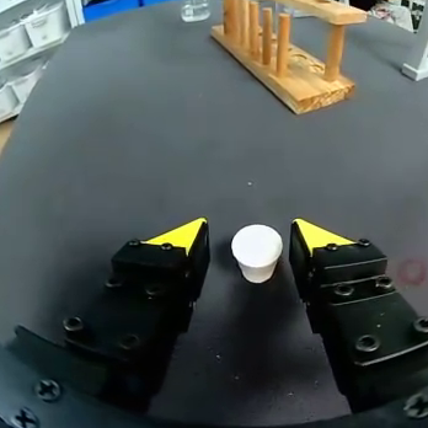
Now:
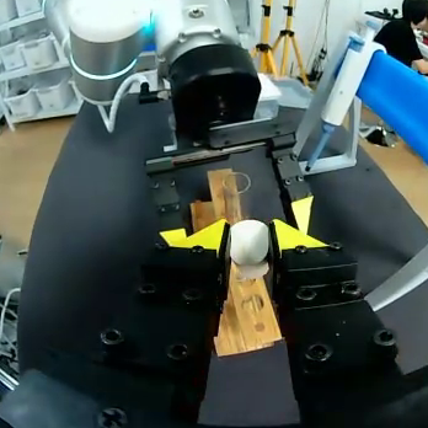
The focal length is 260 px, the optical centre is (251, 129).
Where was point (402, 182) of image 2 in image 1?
hidden
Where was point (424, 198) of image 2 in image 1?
hidden
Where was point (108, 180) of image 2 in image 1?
[116, 44]
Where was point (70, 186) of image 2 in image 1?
[73, 59]
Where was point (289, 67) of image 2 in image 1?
hidden
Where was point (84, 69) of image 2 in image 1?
out of view
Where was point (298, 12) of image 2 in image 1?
out of view
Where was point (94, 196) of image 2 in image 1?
[101, 54]
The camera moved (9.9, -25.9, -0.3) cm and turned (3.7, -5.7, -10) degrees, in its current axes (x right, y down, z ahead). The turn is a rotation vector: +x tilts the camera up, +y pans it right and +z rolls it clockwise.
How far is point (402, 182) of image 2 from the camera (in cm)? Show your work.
Same point in image 1: hidden, so can't triangulate
Depth ≈ 151.2 cm
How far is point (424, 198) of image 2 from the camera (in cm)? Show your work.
Same point in image 1: hidden, so can't triangulate
Depth ≈ 138.9 cm
